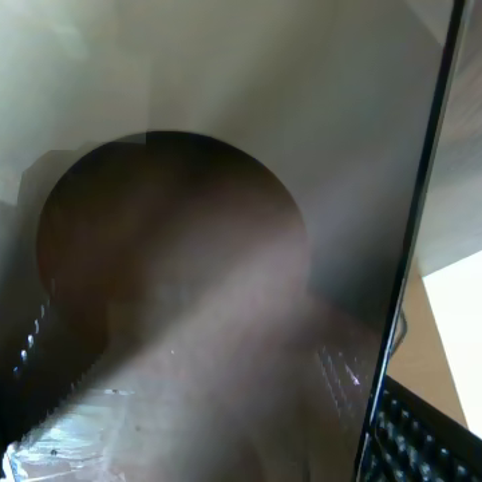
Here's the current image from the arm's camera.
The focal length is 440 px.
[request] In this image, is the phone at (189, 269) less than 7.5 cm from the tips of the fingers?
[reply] Yes.
